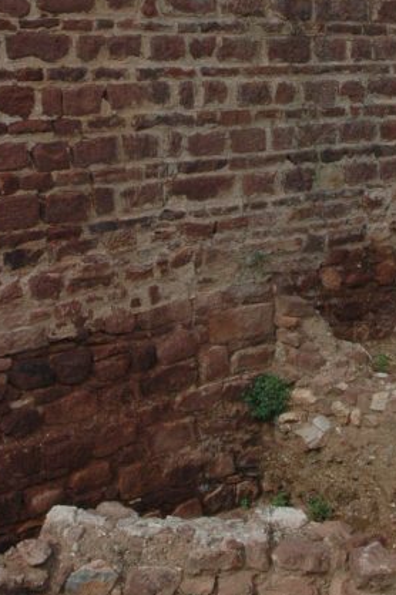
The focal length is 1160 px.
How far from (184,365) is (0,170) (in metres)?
1.56

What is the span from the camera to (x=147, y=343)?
604 cm

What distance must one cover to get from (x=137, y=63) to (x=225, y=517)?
2.23 meters

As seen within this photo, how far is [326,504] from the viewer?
6207mm

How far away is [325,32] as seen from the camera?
258 inches

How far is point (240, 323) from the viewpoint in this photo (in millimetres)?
6440

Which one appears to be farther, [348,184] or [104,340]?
[348,184]

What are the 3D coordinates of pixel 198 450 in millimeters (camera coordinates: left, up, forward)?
(-7, -825, 6358)

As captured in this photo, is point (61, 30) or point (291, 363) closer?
point (61, 30)

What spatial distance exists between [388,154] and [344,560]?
3049 millimetres

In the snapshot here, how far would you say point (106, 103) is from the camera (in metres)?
5.61

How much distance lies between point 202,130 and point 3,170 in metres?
1.22

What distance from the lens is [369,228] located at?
7085mm

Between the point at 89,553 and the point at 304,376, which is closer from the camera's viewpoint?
the point at 89,553

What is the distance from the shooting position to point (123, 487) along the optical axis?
6.06 meters

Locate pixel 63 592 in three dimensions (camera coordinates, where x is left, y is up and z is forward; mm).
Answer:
(544, -1197, 4846)

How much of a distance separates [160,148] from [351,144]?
1.48 meters

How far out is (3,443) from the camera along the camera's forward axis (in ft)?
18.2

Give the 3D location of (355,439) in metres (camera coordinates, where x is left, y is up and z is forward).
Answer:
(-0.83, -0.74, 6.14)

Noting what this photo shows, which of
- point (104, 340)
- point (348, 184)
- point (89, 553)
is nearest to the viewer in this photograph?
point (89, 553)

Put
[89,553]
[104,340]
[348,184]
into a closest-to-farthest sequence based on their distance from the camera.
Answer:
[89,553], [104,340], [348,184]

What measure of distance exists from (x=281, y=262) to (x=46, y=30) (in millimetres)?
2029

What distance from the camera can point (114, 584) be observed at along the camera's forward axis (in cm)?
483
